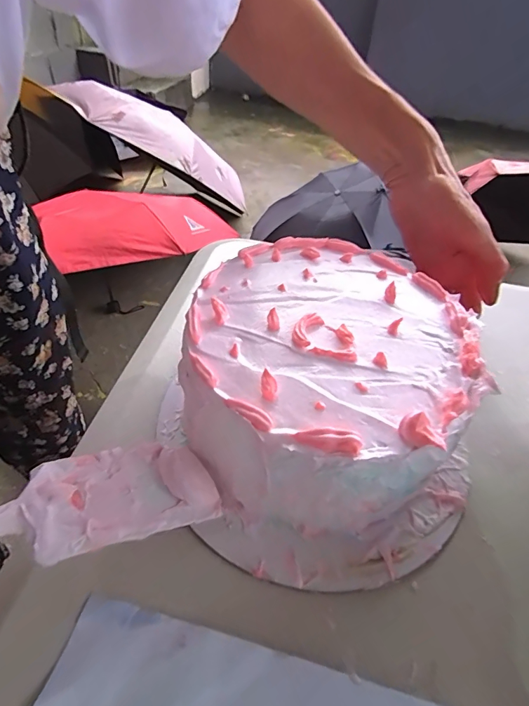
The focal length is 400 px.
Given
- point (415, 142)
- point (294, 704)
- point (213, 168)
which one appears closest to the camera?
point (294, 704)

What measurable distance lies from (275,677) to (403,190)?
0.301 metres

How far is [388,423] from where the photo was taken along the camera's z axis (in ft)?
0.553

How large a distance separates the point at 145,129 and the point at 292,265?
143.4 centimetres

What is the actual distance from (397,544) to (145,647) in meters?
0.130

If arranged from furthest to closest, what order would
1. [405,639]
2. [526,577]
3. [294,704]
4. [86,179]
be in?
[86,179] → [526,577] → [405,639] → [294,704]

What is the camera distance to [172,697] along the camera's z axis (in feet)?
0.534

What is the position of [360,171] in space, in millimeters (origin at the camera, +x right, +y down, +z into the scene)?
(349, -657, 1458)

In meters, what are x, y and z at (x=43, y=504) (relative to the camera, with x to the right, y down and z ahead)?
(-0.102, 0.070, 0.186)

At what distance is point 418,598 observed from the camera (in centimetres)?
19.8

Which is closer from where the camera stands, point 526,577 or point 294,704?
point 294,704

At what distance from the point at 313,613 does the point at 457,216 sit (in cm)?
24.9

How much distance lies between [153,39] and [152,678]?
353mm

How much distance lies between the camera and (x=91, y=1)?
224 mm

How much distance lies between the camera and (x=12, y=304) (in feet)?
1.375

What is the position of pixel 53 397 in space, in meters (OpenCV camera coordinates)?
(-0.282, 0.060, 0.539)

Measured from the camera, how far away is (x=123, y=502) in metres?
0.195

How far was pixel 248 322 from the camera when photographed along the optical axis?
0.204m

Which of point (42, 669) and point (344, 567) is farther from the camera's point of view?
point (344, 567)

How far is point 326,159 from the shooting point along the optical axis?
2587 millimetres

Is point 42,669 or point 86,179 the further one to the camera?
point 86,179

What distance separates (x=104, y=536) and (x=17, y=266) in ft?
1.069

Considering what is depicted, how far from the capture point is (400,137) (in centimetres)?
28.3
